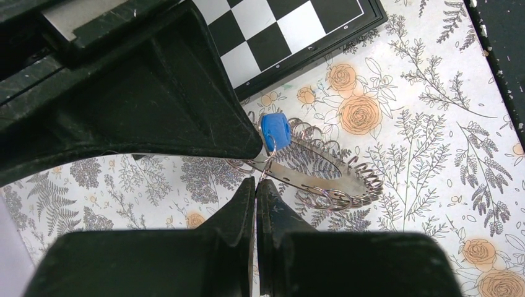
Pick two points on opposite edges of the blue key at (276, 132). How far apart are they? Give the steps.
Physical span ≈ 2.2 cm
Edges: (271, 114), (282, 148)
Span in the image = √((282 - 271)² + (148 - 114)²) = 36 px
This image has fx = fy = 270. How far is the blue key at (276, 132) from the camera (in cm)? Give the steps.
Distance = focal length · physical span / span in the image = 270 · 2.2 / 36 = 16.5 cm
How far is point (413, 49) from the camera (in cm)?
24.4
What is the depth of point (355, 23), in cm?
23.7
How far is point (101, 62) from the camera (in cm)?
8.1
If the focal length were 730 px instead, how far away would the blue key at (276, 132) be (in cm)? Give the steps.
Distance = focal length · physical span / span in the image = 730 · 2.2 / 36 = 44.6 cm
